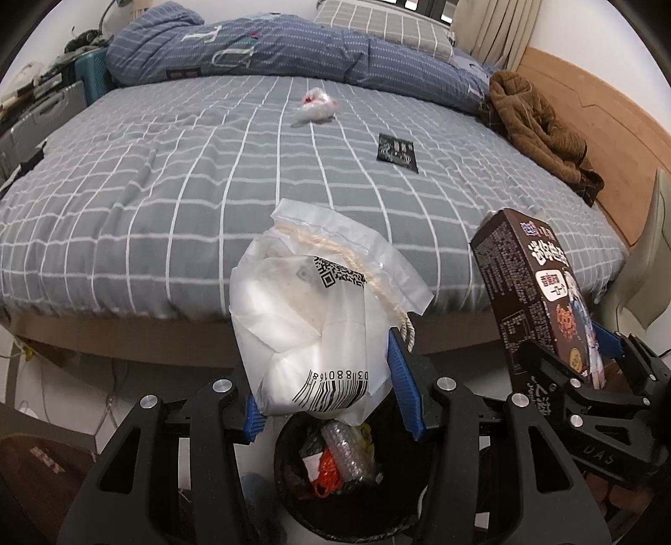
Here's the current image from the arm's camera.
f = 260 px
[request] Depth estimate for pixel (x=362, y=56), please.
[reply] 641 mm from the camera.
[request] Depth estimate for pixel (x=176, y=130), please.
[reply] 294 mm from the camera.
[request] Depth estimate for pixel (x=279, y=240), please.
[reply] 116 mm from the camera.
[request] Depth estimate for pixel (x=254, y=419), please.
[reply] 68 mm from the camera.
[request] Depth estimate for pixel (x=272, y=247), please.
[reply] 111 mm from the camera.
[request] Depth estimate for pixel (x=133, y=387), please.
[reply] 493 mm from the camera.
